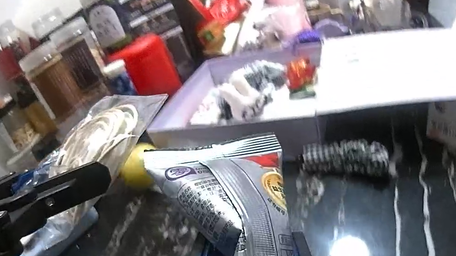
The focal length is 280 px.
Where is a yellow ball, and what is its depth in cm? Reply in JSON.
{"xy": [133, 171], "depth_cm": 32.4}
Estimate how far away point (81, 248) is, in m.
0.304
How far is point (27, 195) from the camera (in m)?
0.105
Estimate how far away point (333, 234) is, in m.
0.233
